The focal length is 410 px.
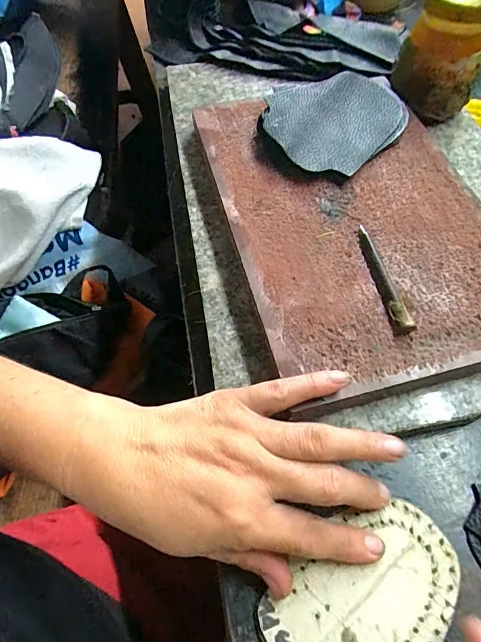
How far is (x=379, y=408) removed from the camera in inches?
9.58

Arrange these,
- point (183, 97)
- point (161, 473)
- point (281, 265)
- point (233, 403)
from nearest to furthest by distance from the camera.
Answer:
point (161, 473) < point (233, 403) < point (281, 265) < point (183, 97)

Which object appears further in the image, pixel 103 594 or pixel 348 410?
pixel 103 594

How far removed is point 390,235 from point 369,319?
2.82 inches

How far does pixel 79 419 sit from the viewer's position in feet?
0.69

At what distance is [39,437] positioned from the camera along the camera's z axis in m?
0.20

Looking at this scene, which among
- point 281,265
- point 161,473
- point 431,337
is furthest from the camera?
point 281,265

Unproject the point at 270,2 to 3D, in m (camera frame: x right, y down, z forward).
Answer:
(0.037, -0.389, 0.499)

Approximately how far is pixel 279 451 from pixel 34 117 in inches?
31.16

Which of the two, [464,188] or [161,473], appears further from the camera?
[464,188]

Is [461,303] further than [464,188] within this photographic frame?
No

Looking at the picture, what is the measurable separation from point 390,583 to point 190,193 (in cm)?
29.4

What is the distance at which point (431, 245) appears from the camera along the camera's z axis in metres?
0.28

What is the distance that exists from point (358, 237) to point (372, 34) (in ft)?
0.86

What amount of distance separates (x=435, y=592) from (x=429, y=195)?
25.2 cm

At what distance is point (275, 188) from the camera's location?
0.31 meters

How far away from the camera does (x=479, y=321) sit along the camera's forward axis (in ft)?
0.81

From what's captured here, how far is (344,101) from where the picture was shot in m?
0.33

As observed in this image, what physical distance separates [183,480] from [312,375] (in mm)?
84

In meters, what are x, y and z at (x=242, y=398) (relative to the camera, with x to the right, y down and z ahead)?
(0.001, 0.042, 0.221)

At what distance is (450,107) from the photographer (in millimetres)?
355

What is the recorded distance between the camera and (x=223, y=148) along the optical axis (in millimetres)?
329

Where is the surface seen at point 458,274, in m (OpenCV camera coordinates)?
(0.141, -0.030, 0.266)
